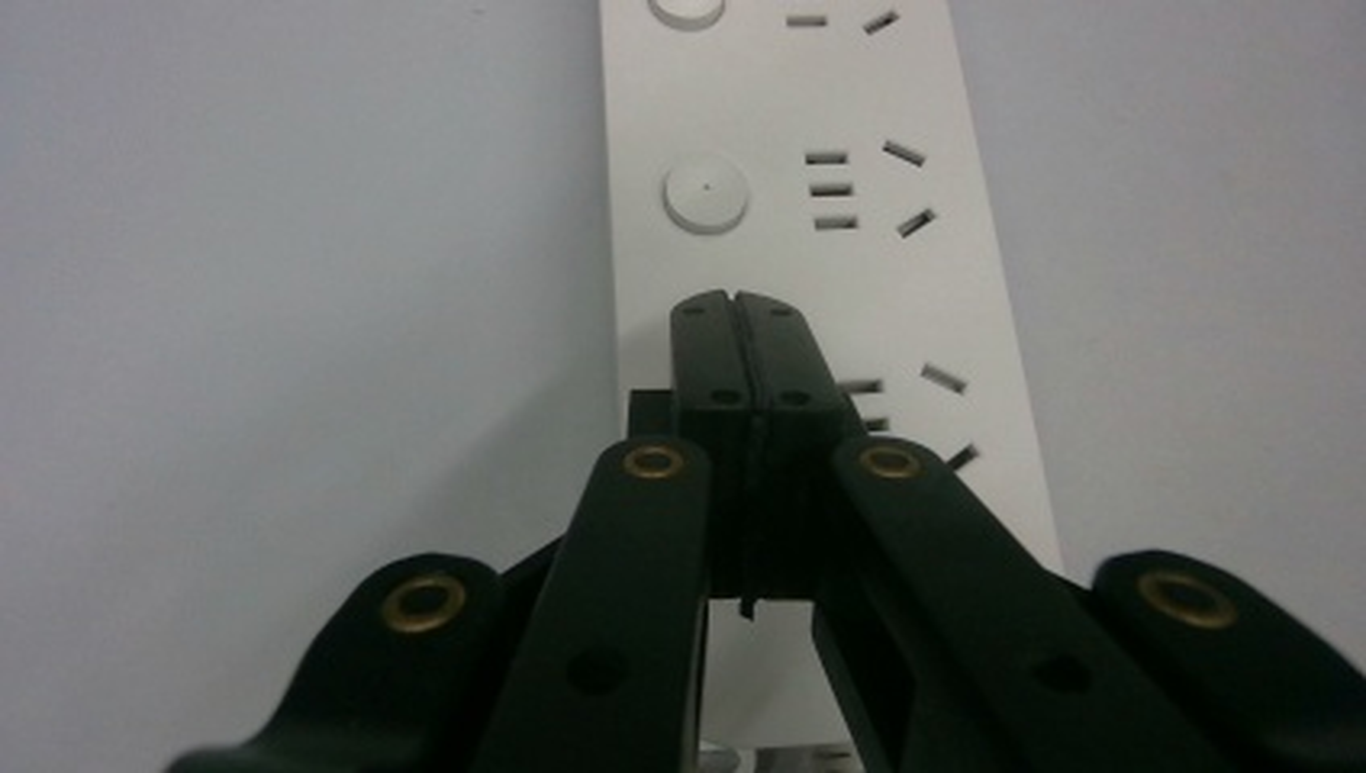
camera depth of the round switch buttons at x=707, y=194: 0.12 m
